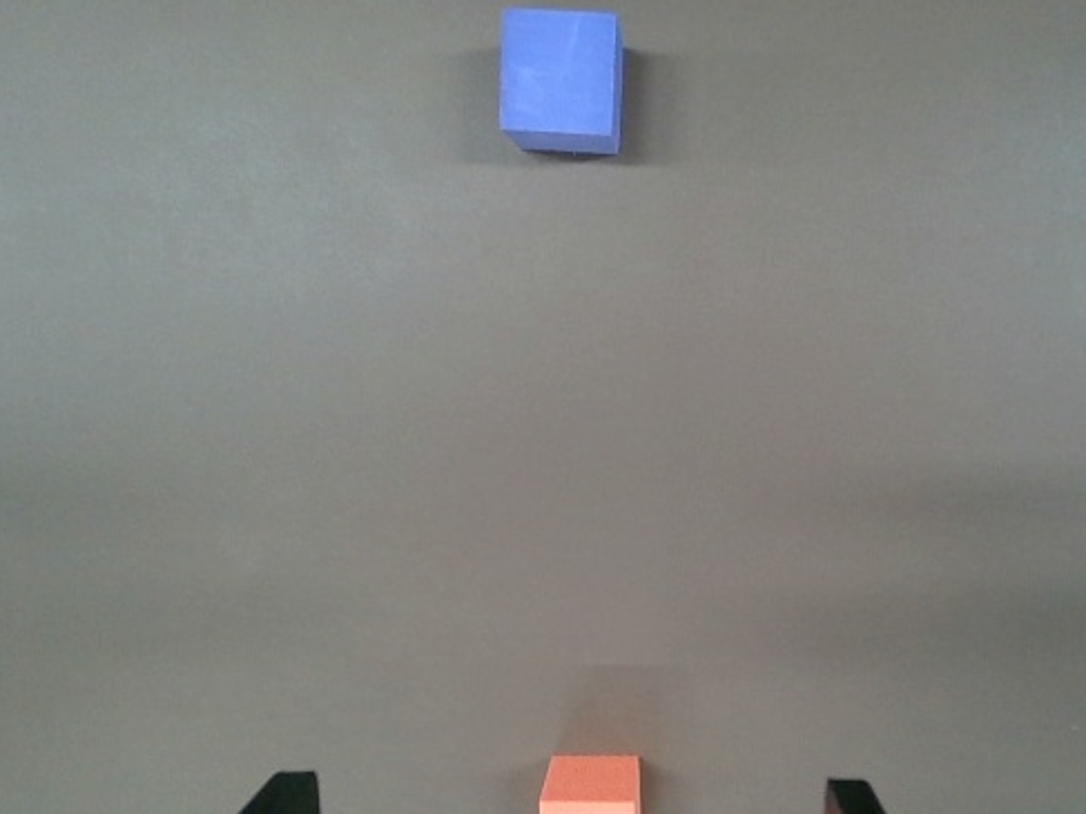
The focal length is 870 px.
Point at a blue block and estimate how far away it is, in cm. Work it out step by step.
Position in the image: (558, 54)
Opposite edges: (503, 79), (621, 83)
Size in pixels = √((621 − 503)² + (83 − 79)²) = 118 px
True size ≈ 6.2 cm
Distance from the camera = focal length × true size / size in pixels = 870 × 6.2 / 118 = 45.7 cm
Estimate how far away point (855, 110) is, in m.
0.50
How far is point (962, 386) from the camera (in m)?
0.53
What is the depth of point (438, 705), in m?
0.59
